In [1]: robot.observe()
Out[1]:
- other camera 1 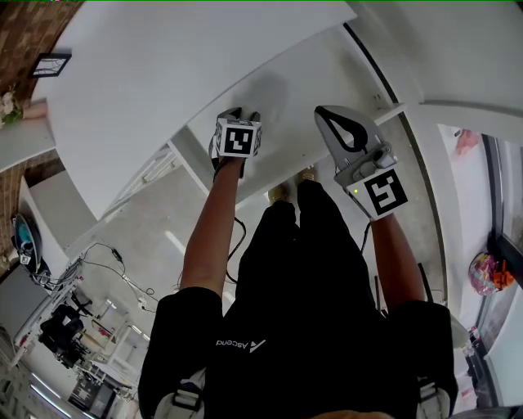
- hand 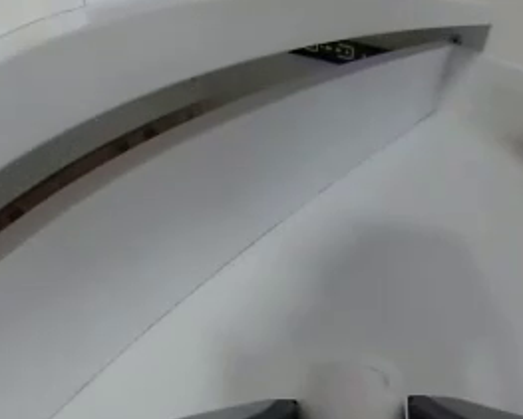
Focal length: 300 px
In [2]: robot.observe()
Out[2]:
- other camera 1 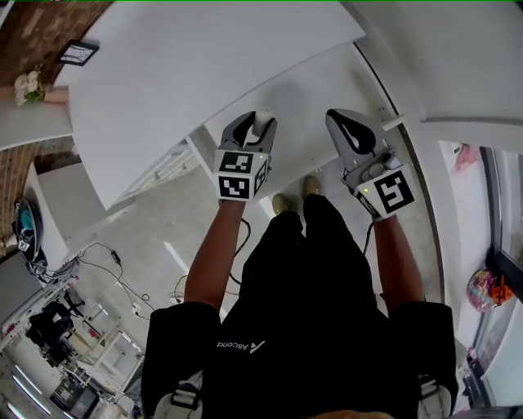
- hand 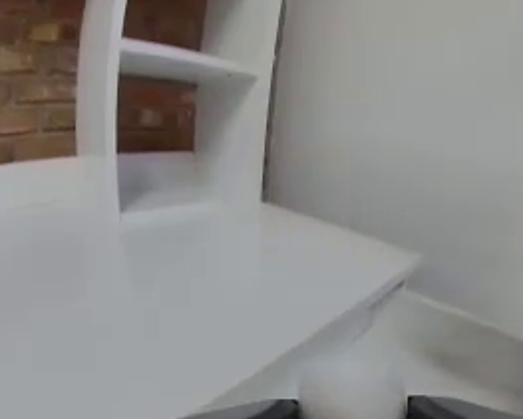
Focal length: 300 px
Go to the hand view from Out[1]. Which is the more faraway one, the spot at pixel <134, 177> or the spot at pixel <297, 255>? spot at pixel <297, 255>
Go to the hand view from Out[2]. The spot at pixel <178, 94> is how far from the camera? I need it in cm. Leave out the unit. 82.0
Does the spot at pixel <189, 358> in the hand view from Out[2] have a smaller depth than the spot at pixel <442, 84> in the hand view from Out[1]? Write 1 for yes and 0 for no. 1
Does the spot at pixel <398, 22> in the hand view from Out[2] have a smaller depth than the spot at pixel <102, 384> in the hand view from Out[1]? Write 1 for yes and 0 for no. 0
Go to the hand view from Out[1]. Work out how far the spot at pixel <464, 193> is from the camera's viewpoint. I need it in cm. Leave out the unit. 19.4
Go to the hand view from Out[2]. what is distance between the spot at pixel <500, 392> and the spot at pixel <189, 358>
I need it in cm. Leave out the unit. 36.5
